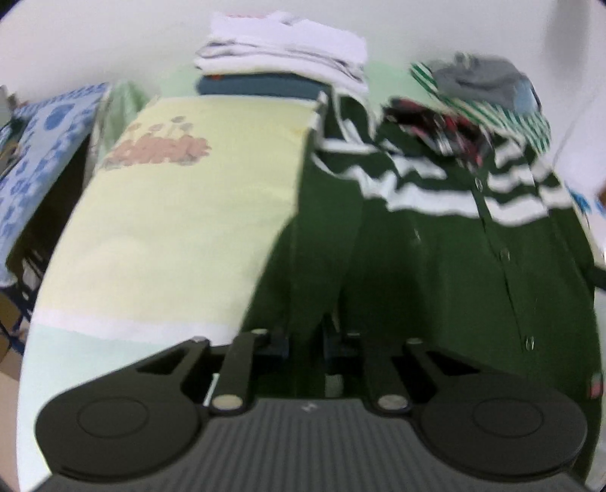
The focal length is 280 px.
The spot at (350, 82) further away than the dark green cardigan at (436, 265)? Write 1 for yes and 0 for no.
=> 1
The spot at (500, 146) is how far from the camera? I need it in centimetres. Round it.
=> 34 centimetres.
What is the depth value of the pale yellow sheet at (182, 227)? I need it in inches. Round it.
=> The pale yellow sheet at (182, 227) sits about 8 inches away.
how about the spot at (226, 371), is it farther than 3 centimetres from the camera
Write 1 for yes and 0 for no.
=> 1
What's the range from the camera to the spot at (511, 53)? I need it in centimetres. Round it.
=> Looks like 42 centimetres.
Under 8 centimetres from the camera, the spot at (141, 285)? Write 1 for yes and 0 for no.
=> 0
